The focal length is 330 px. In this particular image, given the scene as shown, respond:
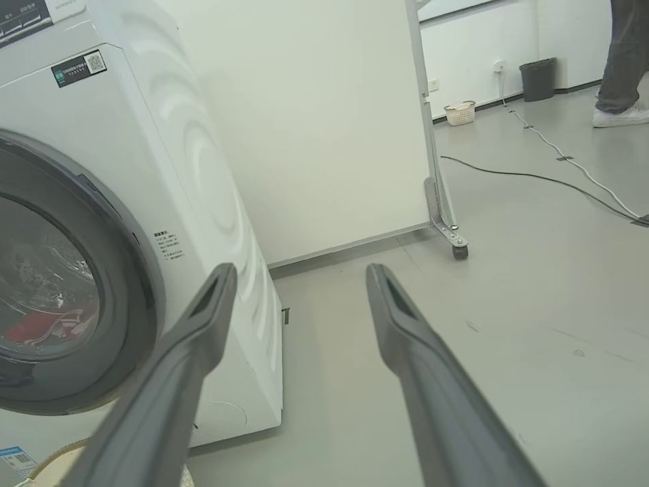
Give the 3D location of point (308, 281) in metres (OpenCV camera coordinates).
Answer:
(-0.055, 0.125, 1.122)

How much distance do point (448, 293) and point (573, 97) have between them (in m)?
2.37

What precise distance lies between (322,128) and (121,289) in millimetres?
706

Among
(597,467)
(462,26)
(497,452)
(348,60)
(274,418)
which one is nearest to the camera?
(497,452)

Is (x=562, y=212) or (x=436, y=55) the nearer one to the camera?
(x=562, y=212)

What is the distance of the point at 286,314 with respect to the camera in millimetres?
984

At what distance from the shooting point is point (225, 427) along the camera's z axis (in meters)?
0.59

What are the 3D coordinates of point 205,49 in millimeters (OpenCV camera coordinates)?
(-305, -500, 817)

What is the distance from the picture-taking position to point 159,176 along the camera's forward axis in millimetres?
397

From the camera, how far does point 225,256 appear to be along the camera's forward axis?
562mm

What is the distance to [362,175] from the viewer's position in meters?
1.03

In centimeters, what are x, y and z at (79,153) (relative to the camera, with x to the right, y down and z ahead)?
(-29.8, -11.1, 37.2)

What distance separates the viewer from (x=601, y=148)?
1.54 metres

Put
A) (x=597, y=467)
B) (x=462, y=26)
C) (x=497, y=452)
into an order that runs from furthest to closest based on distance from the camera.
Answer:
(x=462, y=26), (x=597, y=467), (x=497, y=452)

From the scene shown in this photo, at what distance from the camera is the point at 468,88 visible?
279.0 centimetres

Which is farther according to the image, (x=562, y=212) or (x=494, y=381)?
(x=562, y=212)

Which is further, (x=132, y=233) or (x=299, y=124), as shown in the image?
(x=299, y=124)

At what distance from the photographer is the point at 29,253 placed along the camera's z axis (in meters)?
0.47

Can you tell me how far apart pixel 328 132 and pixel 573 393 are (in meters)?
0.79

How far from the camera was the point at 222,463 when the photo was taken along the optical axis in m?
0.59

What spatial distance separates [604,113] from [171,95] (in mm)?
2177

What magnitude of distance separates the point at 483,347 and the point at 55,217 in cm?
79.0

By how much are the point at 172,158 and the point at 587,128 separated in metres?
2.14
